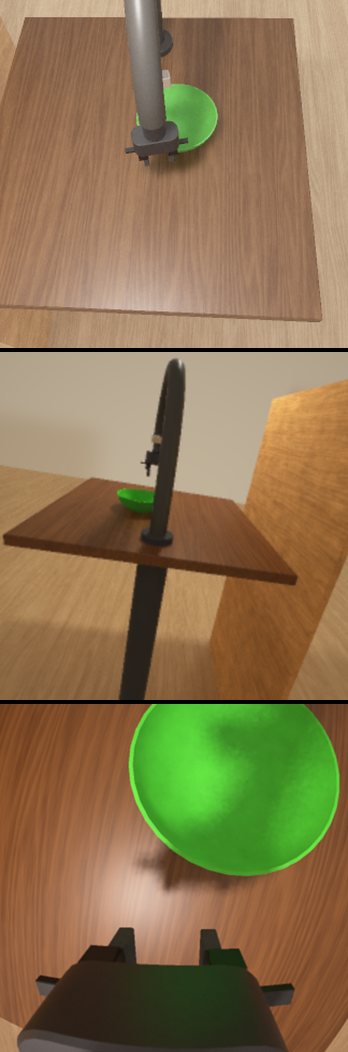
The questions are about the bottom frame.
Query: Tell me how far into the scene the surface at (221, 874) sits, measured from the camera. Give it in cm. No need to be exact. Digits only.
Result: 24
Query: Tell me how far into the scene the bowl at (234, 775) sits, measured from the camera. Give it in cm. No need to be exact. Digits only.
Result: 21
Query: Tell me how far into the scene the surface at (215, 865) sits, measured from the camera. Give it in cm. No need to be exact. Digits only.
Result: 19
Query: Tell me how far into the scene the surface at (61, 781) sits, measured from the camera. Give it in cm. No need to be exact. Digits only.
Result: 22
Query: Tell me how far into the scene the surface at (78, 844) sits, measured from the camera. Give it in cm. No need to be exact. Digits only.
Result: 24
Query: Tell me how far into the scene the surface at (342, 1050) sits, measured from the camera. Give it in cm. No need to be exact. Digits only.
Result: 141
